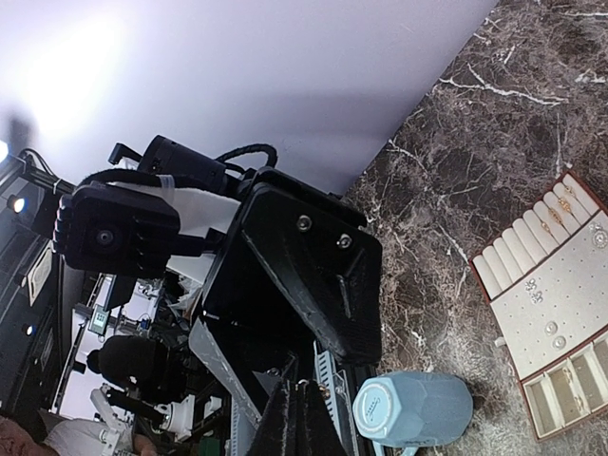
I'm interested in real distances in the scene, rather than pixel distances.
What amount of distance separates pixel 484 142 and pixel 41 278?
5.175m

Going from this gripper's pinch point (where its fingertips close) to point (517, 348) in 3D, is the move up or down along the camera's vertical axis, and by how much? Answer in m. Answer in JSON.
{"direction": "down", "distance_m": 0.057}

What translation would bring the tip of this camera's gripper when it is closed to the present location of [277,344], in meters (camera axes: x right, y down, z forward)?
(-0.009, 0.007, 0.067)

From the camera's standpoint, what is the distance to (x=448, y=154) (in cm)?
45.1

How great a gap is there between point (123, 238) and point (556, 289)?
0.328 meters

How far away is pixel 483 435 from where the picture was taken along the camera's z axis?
0.241 m

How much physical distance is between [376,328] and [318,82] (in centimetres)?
56.4

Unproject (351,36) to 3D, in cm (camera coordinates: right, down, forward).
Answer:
(10.4, -35.5, 52.5)

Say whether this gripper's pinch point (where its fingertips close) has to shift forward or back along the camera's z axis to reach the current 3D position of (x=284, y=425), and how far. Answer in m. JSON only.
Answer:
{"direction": "back", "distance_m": 0.025}

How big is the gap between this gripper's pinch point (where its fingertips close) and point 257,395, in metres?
0.027

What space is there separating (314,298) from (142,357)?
273.0 cm

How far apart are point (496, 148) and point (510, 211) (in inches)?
3.94

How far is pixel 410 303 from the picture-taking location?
16.26 inches

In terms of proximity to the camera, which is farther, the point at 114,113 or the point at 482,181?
the point at 114,113

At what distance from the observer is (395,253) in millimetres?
479

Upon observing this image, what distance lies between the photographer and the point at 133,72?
20.88 inches

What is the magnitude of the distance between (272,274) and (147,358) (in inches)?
106.38

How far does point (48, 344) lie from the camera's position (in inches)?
140.59

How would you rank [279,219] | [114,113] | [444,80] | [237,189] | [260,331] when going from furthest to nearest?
[114,113], [444,80], [237,189], [260,331], [279,219]

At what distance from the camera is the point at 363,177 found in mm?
653

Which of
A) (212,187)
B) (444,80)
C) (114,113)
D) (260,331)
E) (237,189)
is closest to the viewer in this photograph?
(260,331)

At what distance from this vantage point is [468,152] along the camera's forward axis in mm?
415

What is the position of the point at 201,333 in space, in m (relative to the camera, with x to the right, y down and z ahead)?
(-0.045, 0.051, 0.149)

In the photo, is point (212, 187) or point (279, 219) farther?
point (212, 187)

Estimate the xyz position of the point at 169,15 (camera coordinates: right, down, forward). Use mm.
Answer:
(-226, -384, 471)

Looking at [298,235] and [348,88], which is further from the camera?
[348,88]

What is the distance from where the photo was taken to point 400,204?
0.516 meters
